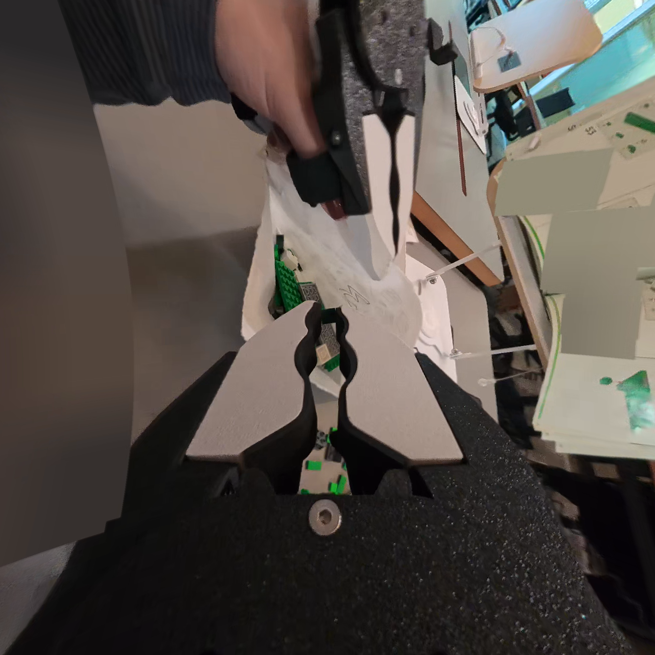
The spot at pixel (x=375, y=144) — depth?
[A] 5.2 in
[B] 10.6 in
A
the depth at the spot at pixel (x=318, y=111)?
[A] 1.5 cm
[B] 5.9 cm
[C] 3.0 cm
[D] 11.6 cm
D
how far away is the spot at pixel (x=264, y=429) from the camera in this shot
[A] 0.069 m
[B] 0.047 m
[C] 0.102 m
A
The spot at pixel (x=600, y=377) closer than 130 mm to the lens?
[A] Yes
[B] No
B
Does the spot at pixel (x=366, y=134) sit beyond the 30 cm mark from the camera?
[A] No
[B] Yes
A
